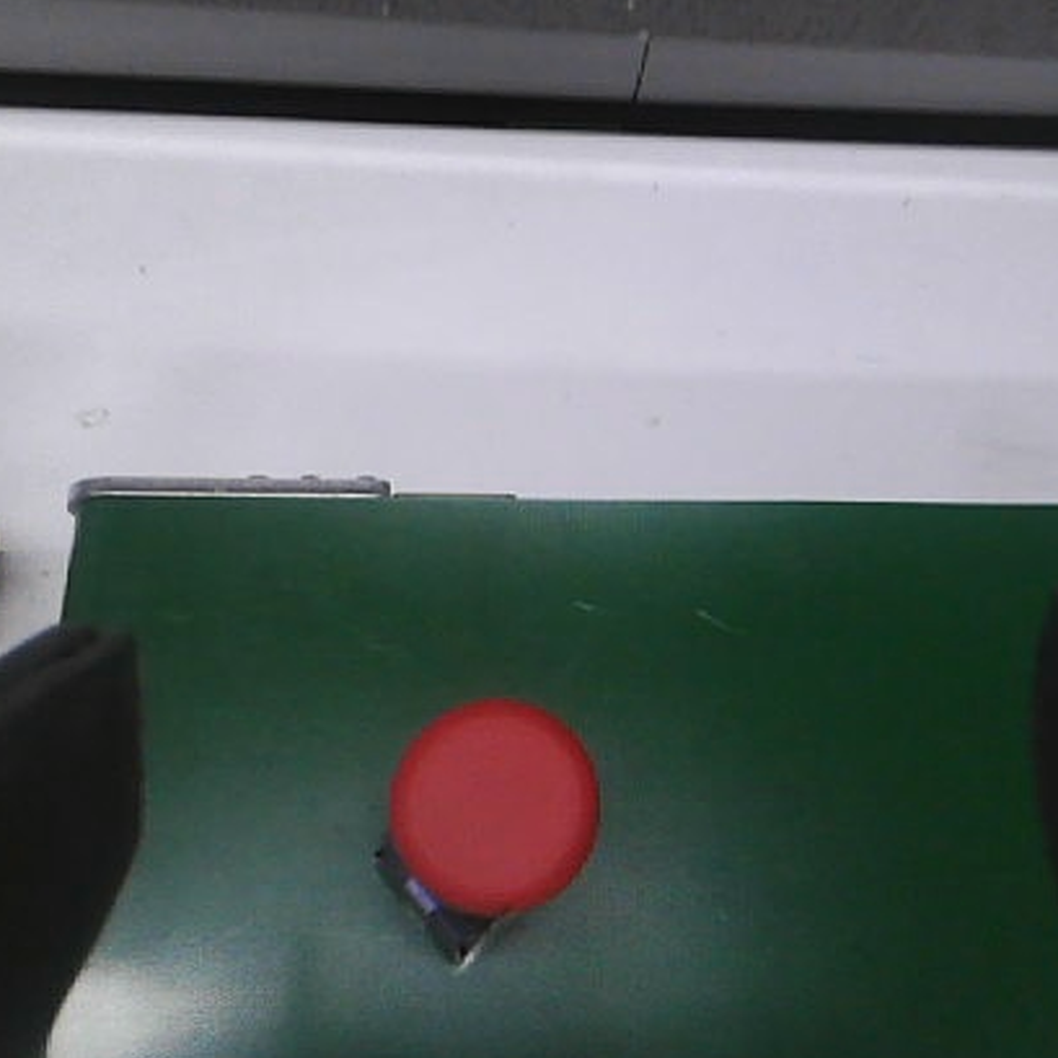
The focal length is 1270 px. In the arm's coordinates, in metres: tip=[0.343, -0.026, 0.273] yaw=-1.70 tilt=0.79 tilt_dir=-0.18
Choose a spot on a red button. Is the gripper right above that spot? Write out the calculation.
Red button: at (497, 816)
Spot straight below the gripper: (528, 887)
Error right in the picture ≈ -0.007 m
Error up in the picture ≈ 0.011 m
Picture right, in the arm's axes = (cos(yaw), sin(yaw)) = (cos(-1.70), sin(-1.70)) = (-0.129, -0.992)
Picture up, in the arm's axes = (-sin(yaw), cos(yaw)) = (0.992, -0.129)
Move = error right * picture right + error up * picture up = -0.007 * (-0.129, -0.992) + 0.011 * (0.992, -0.129) = (0.012, 0.006) m
Target = tip + move = (0.343, -0.026) + (0.012, 0.006) = (0.355, -0.020) m
Length of the move = sqrt(0.012^2 + 0.006^2) = 0.013 m
Lined up (within 0.02 m)? 0.013 < 0.02, so yes
